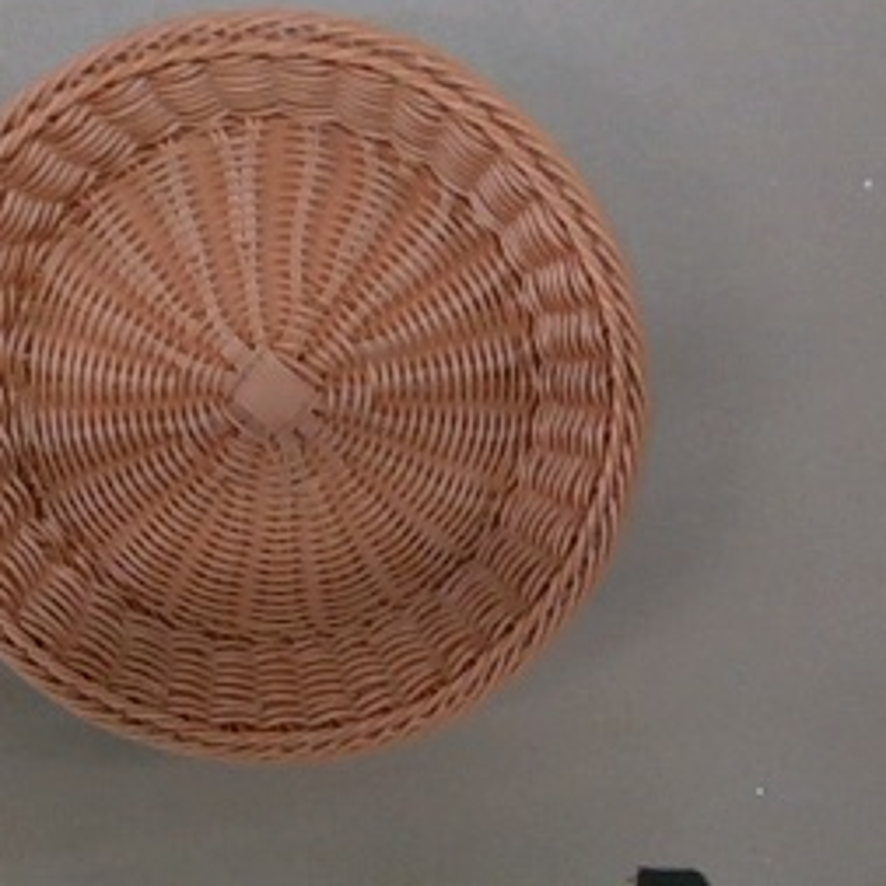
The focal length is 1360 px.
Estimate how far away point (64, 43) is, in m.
0.542
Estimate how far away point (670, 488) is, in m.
0.589
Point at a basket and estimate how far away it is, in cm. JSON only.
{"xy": [271, 383], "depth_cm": 56.3}
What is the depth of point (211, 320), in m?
0.557
